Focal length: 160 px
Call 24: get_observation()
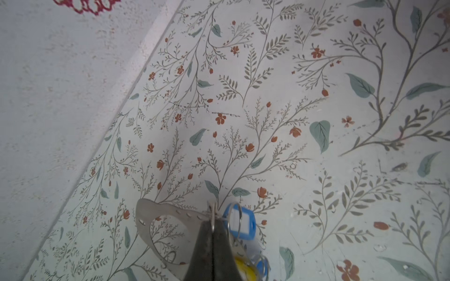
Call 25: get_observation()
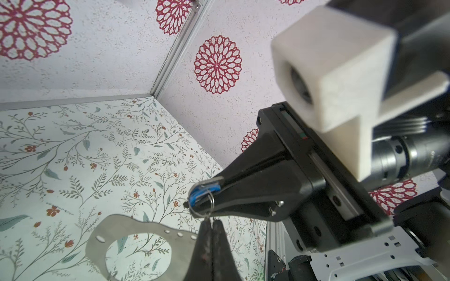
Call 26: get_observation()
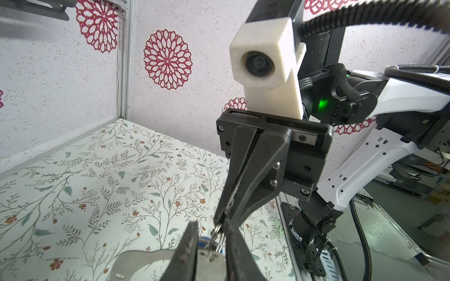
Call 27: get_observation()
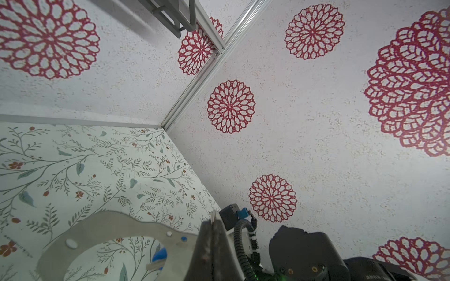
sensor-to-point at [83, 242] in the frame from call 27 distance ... 270 millimetres
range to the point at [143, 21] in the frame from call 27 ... 397 millimetres
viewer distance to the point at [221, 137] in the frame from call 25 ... 738 millimetres
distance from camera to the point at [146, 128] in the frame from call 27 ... 629 millimetres
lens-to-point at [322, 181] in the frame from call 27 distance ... 534 millimetres
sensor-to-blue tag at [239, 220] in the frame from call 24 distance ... 188 millimetres
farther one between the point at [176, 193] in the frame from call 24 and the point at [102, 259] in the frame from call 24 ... The point at [102, 259] in the frame from call 24
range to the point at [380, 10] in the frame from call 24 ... 173 millimetres
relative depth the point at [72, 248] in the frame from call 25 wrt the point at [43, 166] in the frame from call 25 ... -48 millimetres
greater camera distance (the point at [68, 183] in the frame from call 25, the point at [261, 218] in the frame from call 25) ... The point at [68, 183] in the frame from call 25
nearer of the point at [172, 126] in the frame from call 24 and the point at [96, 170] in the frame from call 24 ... The point at [172, 126] in the frame from call 24
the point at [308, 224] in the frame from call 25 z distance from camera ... 117 millimetres
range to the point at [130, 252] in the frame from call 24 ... 257 millimetres
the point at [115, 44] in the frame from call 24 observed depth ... 336 millimetres
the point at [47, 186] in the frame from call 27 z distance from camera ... 287 millimetres
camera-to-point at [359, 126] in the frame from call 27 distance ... 489 millimetres
